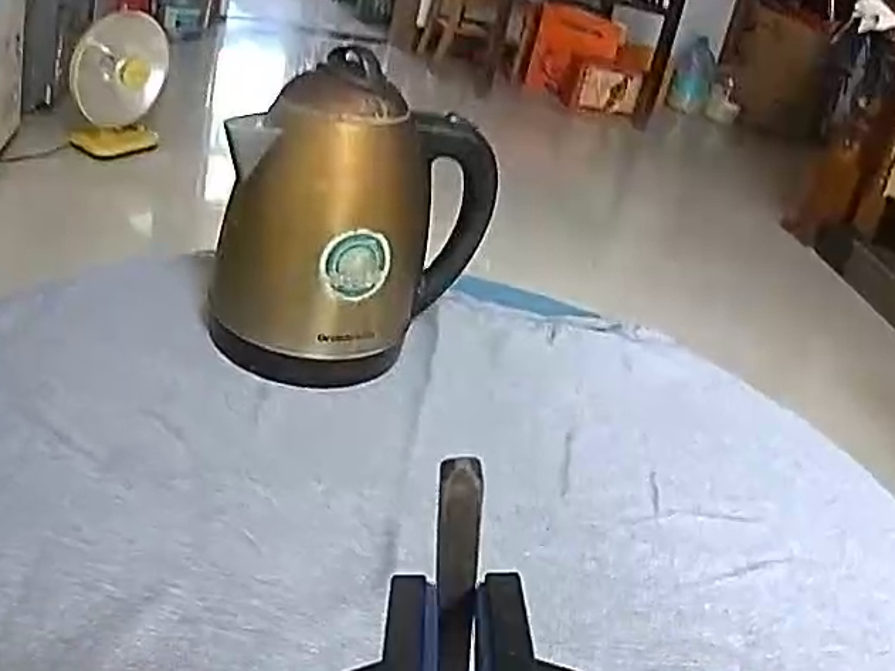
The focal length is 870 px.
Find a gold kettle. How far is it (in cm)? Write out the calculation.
Position in the image: (318, 264)
Edge pixels: (228, 356), (408, 106)
Apparent size = √((408 − 228)² + (356 − 106)²) = 308 px
Physical size ≈ 22.4 cm
Distance from the camera = focal length × physical size / apparent size = 870 × 22.4 / 308 = 63.3 cm
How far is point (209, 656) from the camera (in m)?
0.420
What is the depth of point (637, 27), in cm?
434.7
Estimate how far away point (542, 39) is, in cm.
418.8
